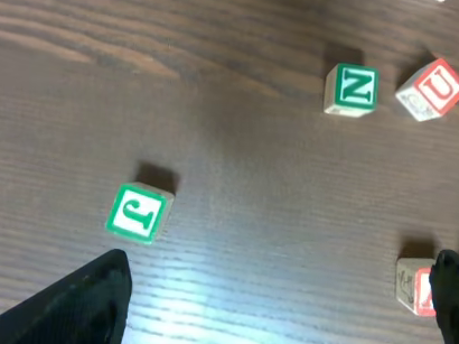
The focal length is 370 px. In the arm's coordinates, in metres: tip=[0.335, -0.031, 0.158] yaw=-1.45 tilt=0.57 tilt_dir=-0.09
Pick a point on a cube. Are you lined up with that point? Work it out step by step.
Cube: at (433, 91)
Going straight down, the gripper lands at: (245, 213)
Offset right in the picture ≈ 0.126 m
Offset up in the picture ≈ 0.085 m
Picture right, in the arm's axes = (cos(yaw), sin(yaw)) = (cos(-1.45), sin(-1.45)) = (0.121, -0.993)
Picture up, in the arm's axes = (-sin(yaw), cos(yaw)) = (0.993, 0.121)
Move = offset right × picture right + offset up × picture up = 0.126 × (0.121, -0.993) + 0.085 × (0.993, 0.121) = (0.100, -0.115) m
Goal = tip + move = (0.335, -0.031) + (0.100, -0.115) = (0.435, -0.146) m
Length of the move = √(0.100² + (-0.115)²) = 0.152 m
Lined up (within 0.02 m)? 0.152 ≥ 0.02, so no
